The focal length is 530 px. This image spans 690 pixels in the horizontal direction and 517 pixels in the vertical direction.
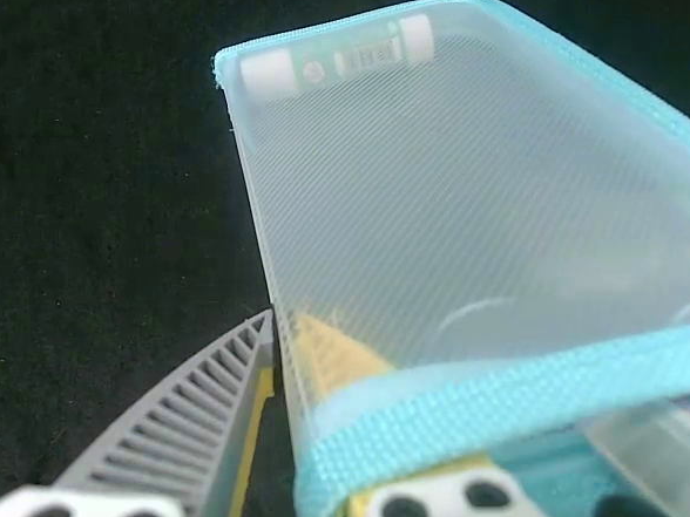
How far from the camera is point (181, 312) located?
0.245 m

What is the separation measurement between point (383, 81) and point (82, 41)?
0.139 meters

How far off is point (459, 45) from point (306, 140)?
7.7 centimetres

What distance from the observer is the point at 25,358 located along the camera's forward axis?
24.5 centimetres

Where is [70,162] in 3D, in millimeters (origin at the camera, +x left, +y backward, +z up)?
(124, -239, 43)

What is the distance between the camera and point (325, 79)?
22.7 cm

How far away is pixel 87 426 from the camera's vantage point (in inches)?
9.61

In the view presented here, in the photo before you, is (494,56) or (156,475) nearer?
(156,475)

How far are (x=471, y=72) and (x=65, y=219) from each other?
19.0cm

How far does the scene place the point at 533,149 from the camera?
0.674 feet

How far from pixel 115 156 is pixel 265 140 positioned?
7.6cm

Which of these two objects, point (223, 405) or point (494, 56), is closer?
point (223, 405)

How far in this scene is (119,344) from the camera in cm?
24.0

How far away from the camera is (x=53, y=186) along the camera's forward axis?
238 millimetres

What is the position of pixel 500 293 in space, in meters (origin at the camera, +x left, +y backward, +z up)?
(-0.052, -0.178, -0.012)

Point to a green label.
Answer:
[332, 62]

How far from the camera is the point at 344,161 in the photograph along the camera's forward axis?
0.213 m
